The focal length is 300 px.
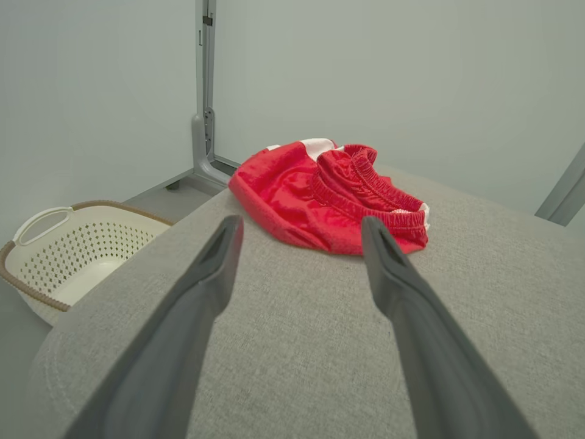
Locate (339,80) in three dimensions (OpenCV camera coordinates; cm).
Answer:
(12.2, -36.3, 75.6)

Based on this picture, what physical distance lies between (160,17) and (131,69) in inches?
5.33

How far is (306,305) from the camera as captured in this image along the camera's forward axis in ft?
0.798

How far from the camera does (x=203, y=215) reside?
1.105ft

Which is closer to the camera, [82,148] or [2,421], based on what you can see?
[2,421]

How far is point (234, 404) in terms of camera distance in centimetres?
18.8

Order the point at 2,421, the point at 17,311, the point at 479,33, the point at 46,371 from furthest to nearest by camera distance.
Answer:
1. the point at 479,33
2. the point at 17,311
3. the point at 2,421
4. the point at 46,371

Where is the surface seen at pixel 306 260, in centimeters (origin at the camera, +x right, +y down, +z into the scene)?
(1.4, 3.8, 28.2)

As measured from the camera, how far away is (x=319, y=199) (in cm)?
32.9

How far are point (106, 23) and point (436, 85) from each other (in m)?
0.700

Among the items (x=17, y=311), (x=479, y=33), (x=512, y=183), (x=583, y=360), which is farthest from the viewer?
(x=512, y=183)

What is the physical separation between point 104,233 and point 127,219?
0.064 metres

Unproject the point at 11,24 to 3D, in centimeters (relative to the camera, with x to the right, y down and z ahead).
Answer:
(-42.5, -29.4, 41.3)

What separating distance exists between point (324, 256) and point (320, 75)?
642 mm

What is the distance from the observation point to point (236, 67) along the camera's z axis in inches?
34.15

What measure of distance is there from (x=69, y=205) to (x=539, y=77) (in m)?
1.007

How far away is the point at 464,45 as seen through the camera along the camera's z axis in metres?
0.608

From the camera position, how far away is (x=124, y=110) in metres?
0.646

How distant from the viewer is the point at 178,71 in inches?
29.09

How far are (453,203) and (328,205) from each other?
0.668 ft

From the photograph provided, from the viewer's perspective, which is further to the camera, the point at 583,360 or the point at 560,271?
the point at 560,271

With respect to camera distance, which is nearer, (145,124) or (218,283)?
(218,283)

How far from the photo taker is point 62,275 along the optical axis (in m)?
0.610
